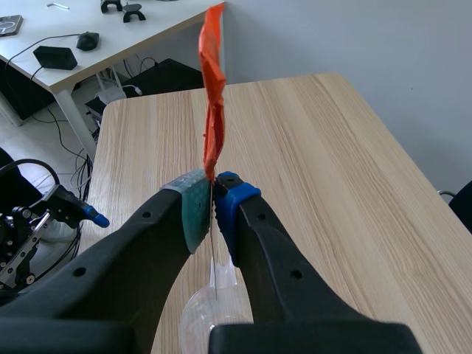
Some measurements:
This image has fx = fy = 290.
### Would a 14 cm slot accommodate the mouse at column 87, row 40 widthwise?
yes

### So how far is the white desk at column 148, row 30 from the mouse at column 87, row 40 (cm)? Leave out the unit.
20.6

### depth of the white desk at column 148, row 30
Use cm. Leave out the unit.
99.3

